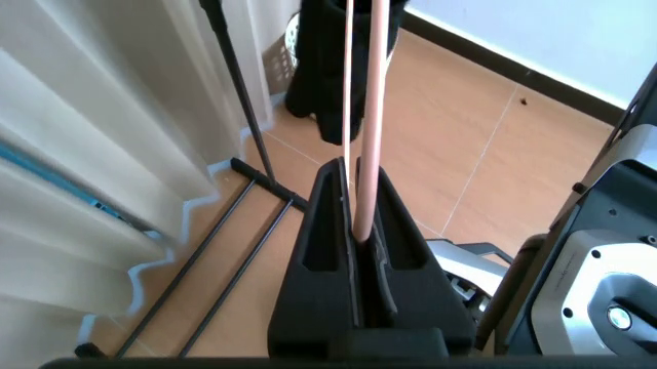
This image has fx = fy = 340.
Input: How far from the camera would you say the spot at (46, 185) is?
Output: 0.67 m, roughly.
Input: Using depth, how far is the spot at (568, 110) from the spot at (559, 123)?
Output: It comes to 0.09 m.
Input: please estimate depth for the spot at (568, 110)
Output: 1.42 m or so.
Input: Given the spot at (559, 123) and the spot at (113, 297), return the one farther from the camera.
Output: My answer is the spot at (559, 123).
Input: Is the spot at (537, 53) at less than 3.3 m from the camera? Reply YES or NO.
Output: YES
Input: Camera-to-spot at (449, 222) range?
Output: Estimated at 1.22 m.
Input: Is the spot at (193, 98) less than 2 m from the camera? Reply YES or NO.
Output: YES
